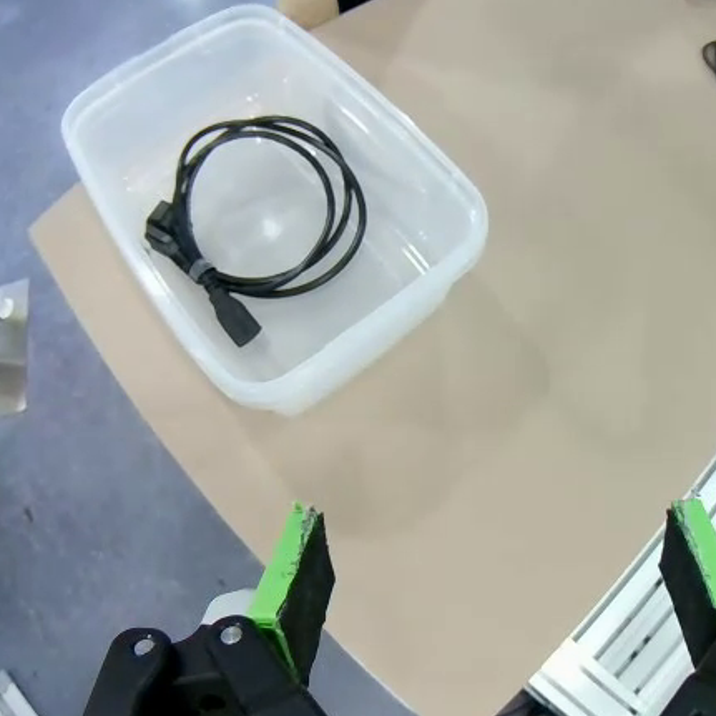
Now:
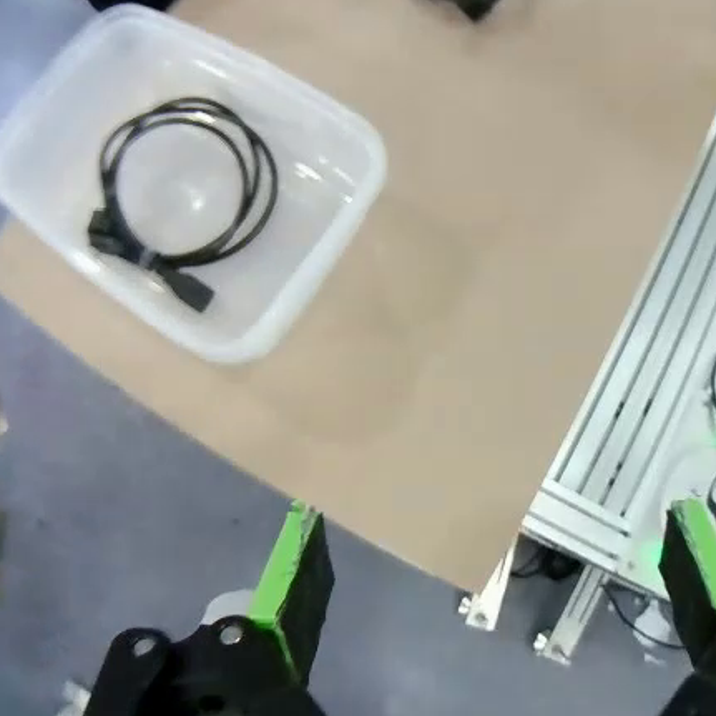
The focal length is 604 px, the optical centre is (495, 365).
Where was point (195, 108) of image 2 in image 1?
[297, 131]
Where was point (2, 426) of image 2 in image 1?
[20, 405]
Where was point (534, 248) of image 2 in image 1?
[619, 380]
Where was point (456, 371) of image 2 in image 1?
[501, 492]
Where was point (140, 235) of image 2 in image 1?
[199, 242]
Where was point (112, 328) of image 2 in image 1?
[142, 332]
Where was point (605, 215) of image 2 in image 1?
[701, 362]
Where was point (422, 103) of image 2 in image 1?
[535, 198]
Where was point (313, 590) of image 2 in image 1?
on the gripper
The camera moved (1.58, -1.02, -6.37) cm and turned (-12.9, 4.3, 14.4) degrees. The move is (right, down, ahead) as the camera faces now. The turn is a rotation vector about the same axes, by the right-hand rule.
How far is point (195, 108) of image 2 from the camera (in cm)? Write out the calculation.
Match in image 1: (297, 131)
Lens distortion: too large to triangulate
Depth by eye ≈ 47.3 cm
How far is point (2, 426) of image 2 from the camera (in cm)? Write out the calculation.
Match in image 1: (20, 405)
Lens distortion: too large to triangulate
Depth by eye ≈ 119.9 cm
